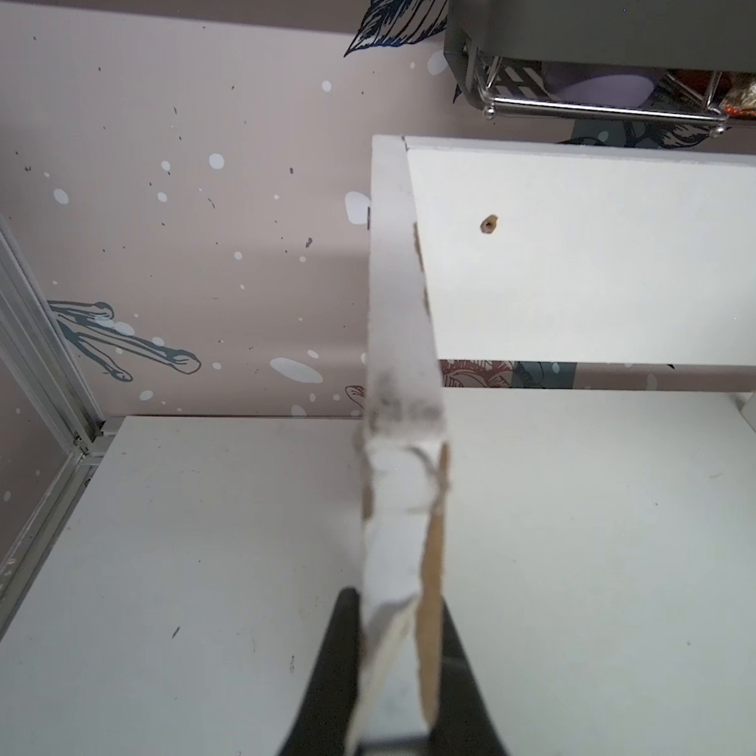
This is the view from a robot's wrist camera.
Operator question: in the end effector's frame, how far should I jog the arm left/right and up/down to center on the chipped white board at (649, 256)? Go 0.091 m to the right and 0.053 m up.
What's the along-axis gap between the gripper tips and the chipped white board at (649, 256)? 0.090 m forward.
